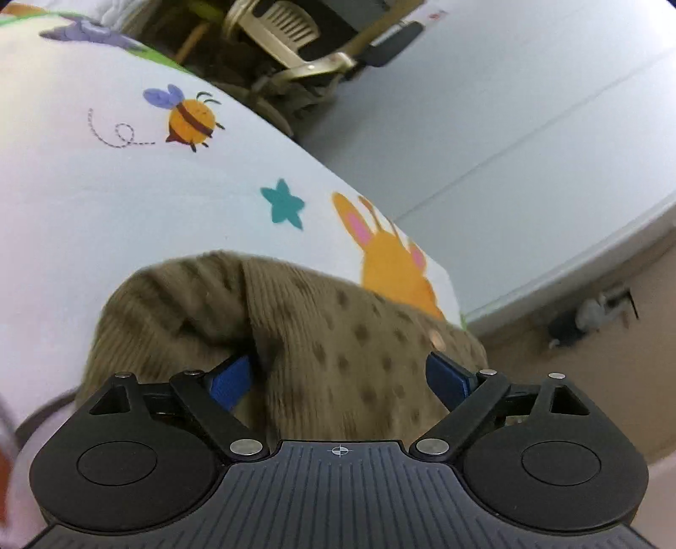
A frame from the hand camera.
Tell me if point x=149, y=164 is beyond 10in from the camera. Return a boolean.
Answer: False
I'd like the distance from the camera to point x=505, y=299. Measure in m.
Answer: 0.748m
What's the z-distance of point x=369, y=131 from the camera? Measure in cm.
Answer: 115.0cm
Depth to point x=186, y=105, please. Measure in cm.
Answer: 22.5cm
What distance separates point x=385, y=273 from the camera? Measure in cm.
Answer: 34.5cm
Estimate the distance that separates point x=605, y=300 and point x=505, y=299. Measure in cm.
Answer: 61.8cm
